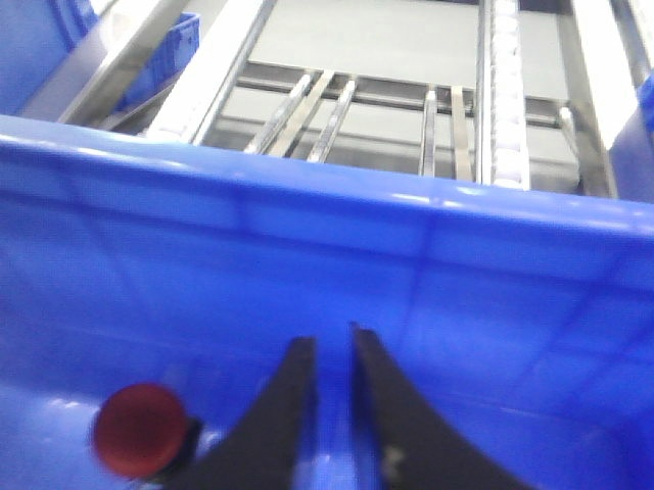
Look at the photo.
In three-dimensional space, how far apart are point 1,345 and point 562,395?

303 mm

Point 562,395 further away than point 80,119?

no

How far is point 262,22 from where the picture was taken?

588 mm

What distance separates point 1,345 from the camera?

290 mm

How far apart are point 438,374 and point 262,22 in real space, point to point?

485 mm

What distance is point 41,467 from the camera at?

252 mm

